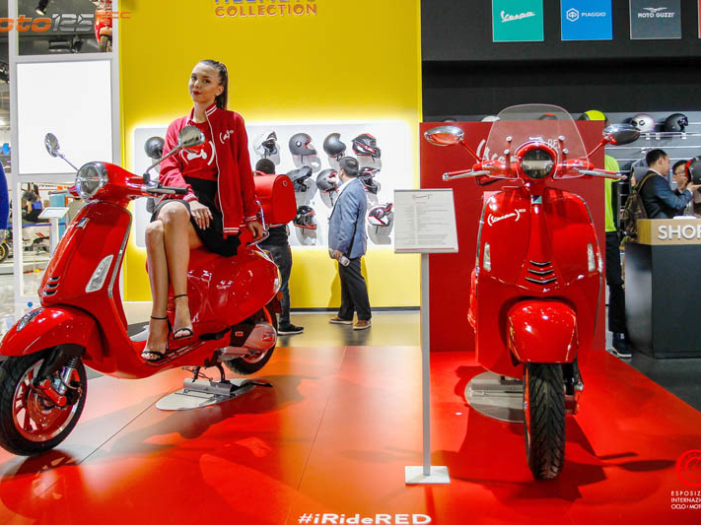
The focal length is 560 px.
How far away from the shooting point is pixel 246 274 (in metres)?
2.85

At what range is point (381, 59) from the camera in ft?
20.2

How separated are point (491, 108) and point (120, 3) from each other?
4312mm

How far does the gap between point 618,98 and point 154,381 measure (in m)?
5.64

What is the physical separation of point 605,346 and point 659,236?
896 millimetres

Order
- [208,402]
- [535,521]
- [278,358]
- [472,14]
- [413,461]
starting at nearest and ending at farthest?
1. [535,521]
2. [413,461]
3. [208,402]
4. [278,358]
5. [472,14]

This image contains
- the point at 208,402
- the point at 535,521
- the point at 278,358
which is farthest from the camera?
the point at 278,358

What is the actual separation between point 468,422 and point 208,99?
2027mm

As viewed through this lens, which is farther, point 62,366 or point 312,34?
point 312,34

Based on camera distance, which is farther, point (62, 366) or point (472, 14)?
point (472, 14)

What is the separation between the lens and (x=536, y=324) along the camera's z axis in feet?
6.53

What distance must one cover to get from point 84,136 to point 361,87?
3.00 m

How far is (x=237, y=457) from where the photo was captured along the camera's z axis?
7.34 ft

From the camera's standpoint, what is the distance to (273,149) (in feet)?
20.0

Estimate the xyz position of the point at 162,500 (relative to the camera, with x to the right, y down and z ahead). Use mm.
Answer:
(-639, 810, 1882)

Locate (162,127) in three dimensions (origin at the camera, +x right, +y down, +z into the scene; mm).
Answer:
(-2110, -1513, 6211)

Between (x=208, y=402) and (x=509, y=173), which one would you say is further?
(x=208, y=402)

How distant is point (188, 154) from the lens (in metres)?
2.83

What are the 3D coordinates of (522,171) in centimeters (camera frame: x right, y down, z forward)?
(66, -35, 215)

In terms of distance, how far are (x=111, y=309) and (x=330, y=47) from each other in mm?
4686

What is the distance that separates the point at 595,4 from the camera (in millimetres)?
5703

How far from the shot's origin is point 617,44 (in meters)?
5.77

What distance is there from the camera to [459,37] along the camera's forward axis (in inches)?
227
